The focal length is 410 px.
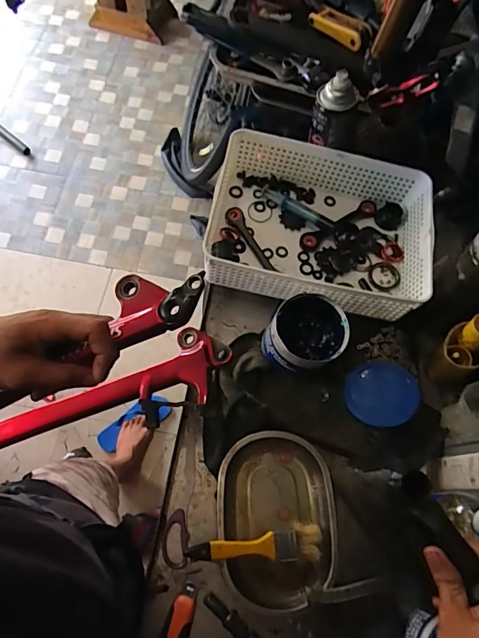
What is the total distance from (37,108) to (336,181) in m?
1.777

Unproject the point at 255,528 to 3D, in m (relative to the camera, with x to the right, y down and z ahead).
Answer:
(0.022, 0.283, 0.535)

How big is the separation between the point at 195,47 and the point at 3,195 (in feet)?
3.983

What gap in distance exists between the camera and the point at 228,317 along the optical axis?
65.9 centimetres

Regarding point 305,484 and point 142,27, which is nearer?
point 305,484

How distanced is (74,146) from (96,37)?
2.187ft

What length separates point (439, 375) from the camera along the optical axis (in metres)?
0.633

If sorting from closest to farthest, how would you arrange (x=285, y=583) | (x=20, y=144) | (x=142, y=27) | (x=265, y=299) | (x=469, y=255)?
(x=285, y=583)
(x=469, y=255)
(x=265, y=299)
(x=20, y=144)
(x=142, y=27)

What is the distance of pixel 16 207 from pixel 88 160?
38.5 centimetres

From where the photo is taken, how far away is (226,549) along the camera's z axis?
0.494 m

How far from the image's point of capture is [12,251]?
5.367ft

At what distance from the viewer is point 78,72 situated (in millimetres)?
2054

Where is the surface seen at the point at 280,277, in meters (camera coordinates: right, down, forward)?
(0.056, -0.055, 0.582)

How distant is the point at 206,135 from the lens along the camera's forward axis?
1977 millimetres

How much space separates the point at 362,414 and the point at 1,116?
2.052 m

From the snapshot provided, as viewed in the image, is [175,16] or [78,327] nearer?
[78,327]

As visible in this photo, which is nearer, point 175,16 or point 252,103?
point 252,103

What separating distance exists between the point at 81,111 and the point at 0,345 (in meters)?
2.009

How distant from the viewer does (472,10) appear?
856mm

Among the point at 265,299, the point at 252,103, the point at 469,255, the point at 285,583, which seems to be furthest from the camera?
the point at 252,103

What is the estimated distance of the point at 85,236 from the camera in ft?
5.606

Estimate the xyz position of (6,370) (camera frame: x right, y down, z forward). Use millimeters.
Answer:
(-188, 42, 323)

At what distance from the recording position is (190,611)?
47.2 cm
